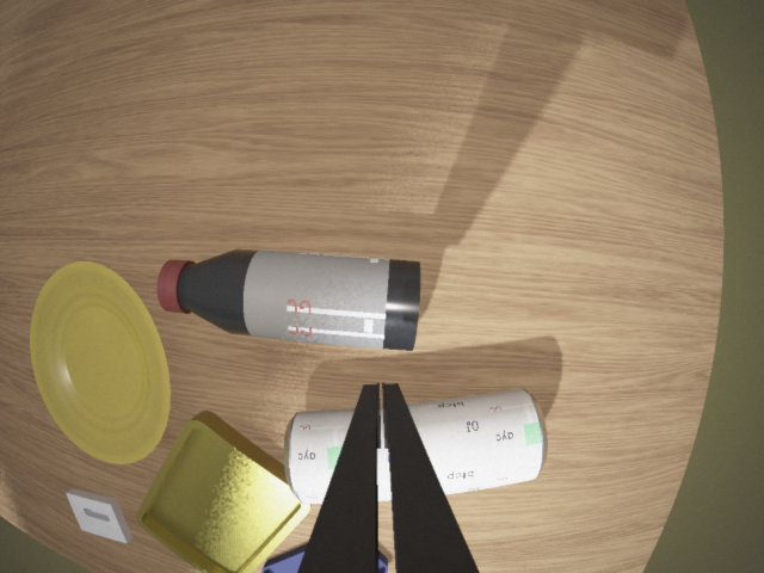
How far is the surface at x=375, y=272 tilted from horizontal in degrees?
44 degrees
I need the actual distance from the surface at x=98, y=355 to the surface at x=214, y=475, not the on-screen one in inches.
5 inches
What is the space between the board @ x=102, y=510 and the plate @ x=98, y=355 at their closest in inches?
2 inches
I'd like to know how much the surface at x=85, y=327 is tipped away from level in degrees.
0 degrees
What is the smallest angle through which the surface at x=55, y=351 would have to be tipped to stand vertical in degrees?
63 degrees
